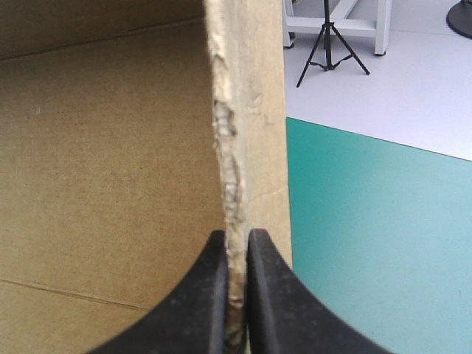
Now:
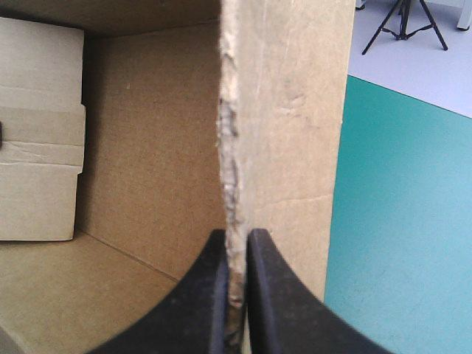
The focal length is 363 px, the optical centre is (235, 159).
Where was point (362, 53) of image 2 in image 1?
[296, 86]
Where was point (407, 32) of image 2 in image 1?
[333, 63]
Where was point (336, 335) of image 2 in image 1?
on the gripper
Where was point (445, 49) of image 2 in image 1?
[368, 73]
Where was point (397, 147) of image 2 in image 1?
[295, 165]
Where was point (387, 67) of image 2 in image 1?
[319, 96]
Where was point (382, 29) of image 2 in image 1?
[310, 63]
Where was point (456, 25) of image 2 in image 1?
[374, 52]
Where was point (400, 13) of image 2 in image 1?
[324, 48]
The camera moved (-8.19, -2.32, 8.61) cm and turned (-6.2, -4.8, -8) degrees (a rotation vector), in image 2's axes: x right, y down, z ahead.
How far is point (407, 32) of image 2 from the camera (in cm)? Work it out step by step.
In image 1: (333, 63)
Lens distortion: small
Without the rotation = (333, 63) rotated by (6.2, 4.8, 8) degrees = (387, 34)
Parallax in x = 387 − 407 = -20 px
Pixels from centre = 387 − 235 = 152 px
Depth = (focal length × move right − pixels from centre × move ahead) / parallax = (363 × (-8.19) − 152 × 8.61) / (-20) = (-2972.97 − 1308.72) / (-20) = -4281.69 / (-20) = 214.1 cm
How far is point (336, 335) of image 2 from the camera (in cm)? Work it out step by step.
In image 1: it moves with the camera, so can't triangulate
Depth by eye ≈ 6.5 cm
